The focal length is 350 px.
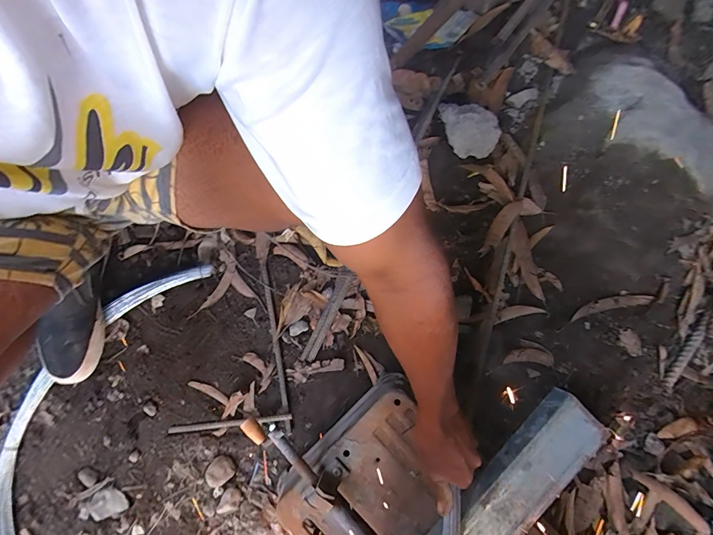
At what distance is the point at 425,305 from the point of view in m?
0.30

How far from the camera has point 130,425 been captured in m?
0.60

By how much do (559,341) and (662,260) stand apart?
235 millimetres

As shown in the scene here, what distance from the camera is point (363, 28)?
0.17 meters

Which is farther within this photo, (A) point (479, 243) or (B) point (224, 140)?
(A) point (479, 243)

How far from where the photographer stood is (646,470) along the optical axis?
56.9 centimetres

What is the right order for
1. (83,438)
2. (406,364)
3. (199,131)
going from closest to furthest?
(199,131)
(406,364)
(83,438)

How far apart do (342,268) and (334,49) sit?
48.5 cm

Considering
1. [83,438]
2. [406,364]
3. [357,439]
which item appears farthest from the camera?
[83,438]

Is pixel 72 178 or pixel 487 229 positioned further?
pixel 487 229

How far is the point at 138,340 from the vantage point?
0.62 m

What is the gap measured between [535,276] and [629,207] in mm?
193

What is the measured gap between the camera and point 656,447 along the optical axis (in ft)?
1.93

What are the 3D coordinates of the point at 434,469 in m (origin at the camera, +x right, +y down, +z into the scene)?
(0.100, 0.257, 0.453)

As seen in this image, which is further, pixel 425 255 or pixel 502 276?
pixel 502 276

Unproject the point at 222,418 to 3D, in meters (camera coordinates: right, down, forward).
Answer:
(-0.228, 0.256, 0.602)

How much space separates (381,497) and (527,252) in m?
0.47

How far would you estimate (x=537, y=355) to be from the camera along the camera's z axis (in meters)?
0.62

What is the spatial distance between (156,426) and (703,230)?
40.06 inches

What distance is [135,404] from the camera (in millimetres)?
606

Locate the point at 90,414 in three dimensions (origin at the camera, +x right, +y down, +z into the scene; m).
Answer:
(-0.450, 0.249, 0.601)

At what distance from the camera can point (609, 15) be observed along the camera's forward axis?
1.967 feet

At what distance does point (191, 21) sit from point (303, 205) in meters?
0.11
